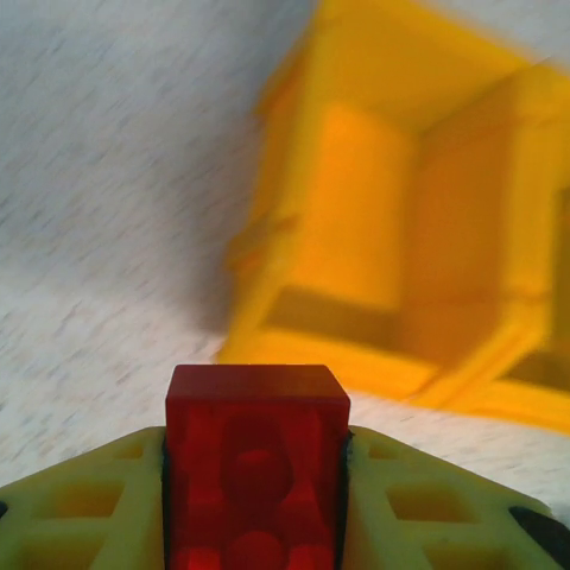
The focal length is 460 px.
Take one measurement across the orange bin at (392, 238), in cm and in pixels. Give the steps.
Physical span ≈ 18.0 cm
Edge pixels: (415, 405), (488, 37)
Apparent span = √((488 - 415)² + (405 - 37)²) = 375 px
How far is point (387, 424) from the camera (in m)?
0.259
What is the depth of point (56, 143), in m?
0.221
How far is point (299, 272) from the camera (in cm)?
25.2
